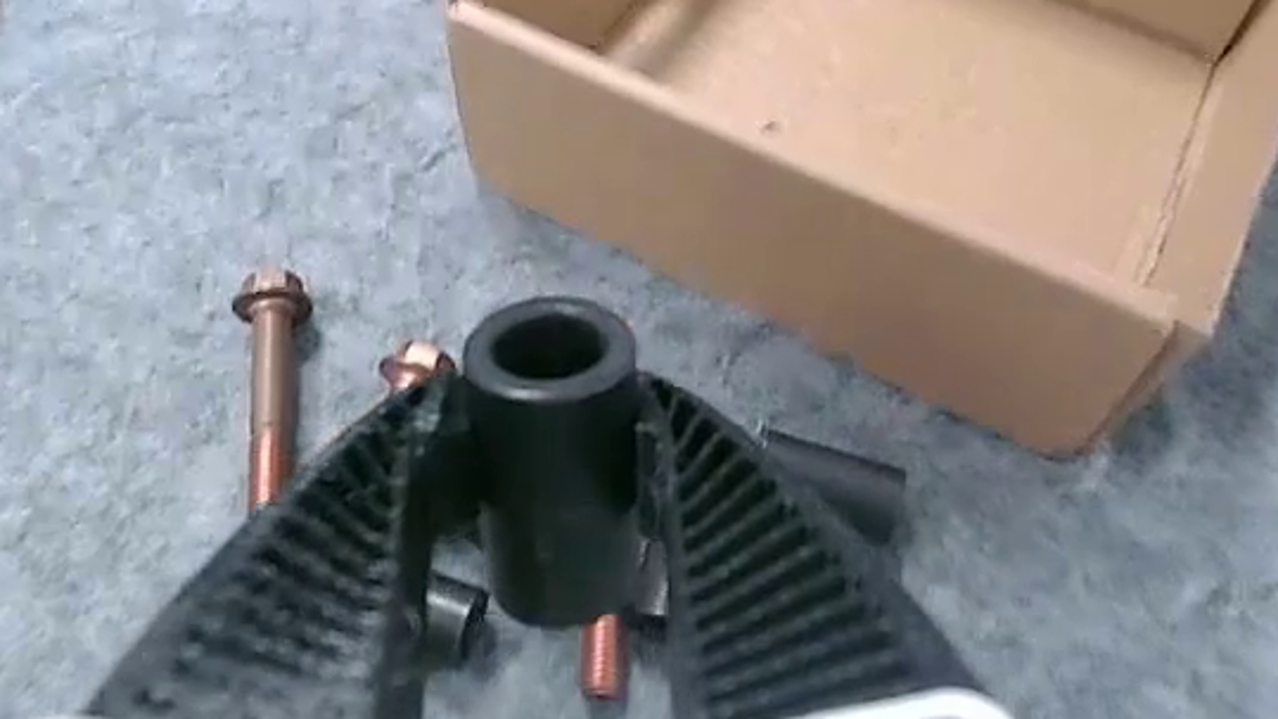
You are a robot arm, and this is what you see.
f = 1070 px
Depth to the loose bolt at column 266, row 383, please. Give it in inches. 10.9 inches.
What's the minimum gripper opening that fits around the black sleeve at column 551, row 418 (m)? 0.018 meters.
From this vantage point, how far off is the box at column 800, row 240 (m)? 0.261 meters.
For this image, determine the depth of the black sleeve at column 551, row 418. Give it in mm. 122 millimeters.
